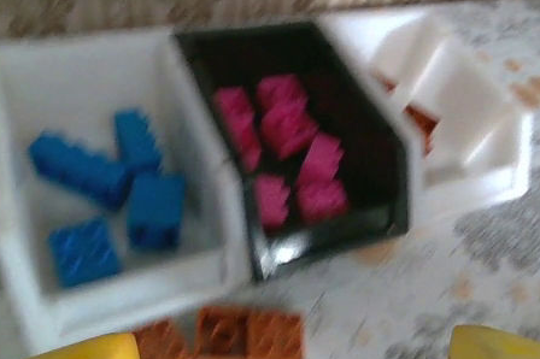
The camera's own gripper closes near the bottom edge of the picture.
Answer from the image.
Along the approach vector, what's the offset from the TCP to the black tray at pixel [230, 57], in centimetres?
Around 29.6 centimetres.

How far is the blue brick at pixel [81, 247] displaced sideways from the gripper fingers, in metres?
Left 0.115 metres.

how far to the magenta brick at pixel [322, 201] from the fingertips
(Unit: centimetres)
Around 24.7 centimetres.

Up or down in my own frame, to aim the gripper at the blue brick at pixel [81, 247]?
Down.

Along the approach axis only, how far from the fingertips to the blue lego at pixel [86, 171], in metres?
Around 0.203 metres.

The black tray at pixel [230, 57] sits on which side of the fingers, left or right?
Left.

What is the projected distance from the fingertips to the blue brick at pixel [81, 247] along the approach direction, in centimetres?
Around 14.8 centimetres.

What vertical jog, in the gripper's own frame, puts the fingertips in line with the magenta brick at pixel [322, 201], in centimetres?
Down 8.9 centimetres.

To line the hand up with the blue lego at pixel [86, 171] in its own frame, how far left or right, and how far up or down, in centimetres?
Left 13.0 centimetres, down 5.4 centimetres.

